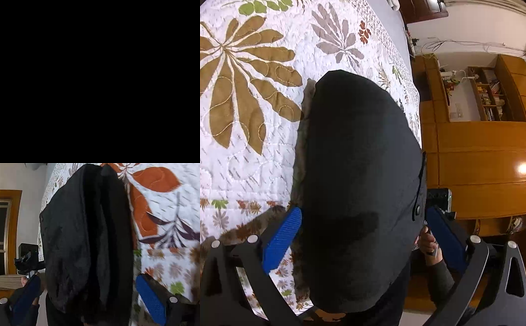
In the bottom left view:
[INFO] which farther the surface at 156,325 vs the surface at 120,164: The surface at 120,164
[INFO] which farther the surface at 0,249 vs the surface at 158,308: The surface at 0,249
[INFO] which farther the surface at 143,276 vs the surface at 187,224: The surface at 143,276
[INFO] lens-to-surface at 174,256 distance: 3 in
